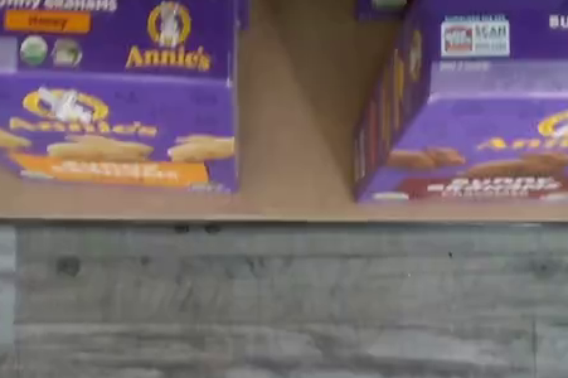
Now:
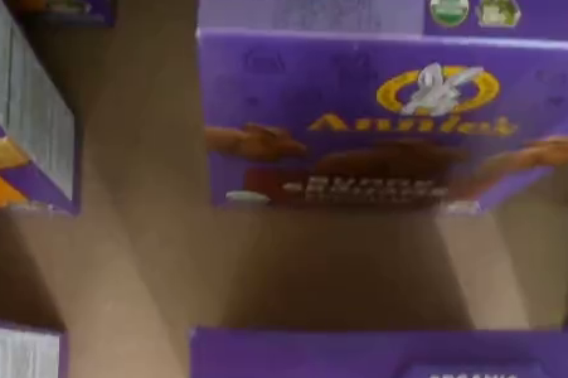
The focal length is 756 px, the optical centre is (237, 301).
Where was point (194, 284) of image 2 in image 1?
[338, 82]
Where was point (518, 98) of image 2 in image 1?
out of view
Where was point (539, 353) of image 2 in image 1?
out of view
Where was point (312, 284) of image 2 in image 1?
hidden
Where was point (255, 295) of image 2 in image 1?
hidden
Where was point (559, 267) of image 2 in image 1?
out of view
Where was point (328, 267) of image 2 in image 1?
hidden
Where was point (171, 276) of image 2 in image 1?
[320, 76]
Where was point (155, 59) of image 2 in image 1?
out of view
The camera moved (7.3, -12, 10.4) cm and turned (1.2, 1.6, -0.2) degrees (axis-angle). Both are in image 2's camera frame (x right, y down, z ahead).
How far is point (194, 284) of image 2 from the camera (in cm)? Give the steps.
Match in image 1: (338, 82)
Lens distortion: small
Without the rotation = (338, 82) rotated by (-1.2, -1.6, 0.2) degrees = (317, 100)
Shift in y = 100 - 284 = -184 px
Pixels from centre = 100 - 301 = -201 px
Depth = (focal length * move down - pixels from centre * move ahead) / shift = (756 * (-12) - (-201) * 10.4) / (-184) = (-9072 - (-2090.4)) / (-184) = -6981.6 / (-184) = 37.9 cm
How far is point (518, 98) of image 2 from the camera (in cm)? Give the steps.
Match in image 1: out of view, so can't triangulate
Estimated depth ~ 23.0 cm
